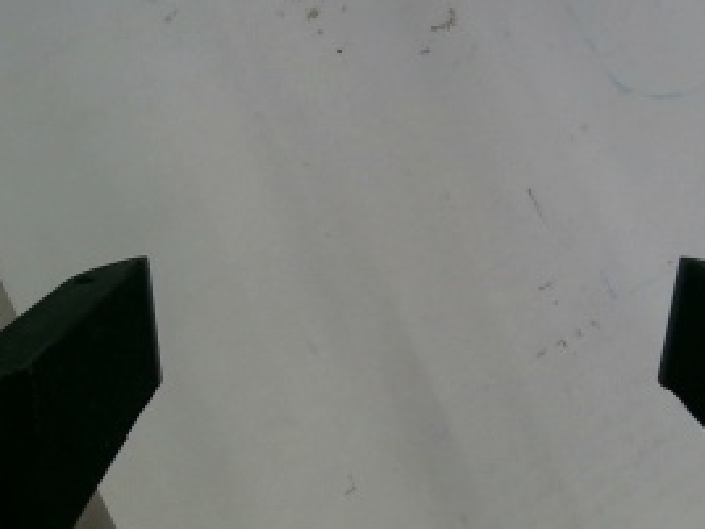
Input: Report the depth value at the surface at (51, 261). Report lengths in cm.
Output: 26.3
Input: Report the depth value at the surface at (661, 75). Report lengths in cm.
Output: 27.8
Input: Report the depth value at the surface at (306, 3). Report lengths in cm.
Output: 27.3
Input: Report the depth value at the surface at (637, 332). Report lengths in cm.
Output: 26.9
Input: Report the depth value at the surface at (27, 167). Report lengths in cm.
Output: 26.5
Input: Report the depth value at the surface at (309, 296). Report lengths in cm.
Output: 26.5
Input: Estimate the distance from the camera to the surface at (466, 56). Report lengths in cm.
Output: 27.5
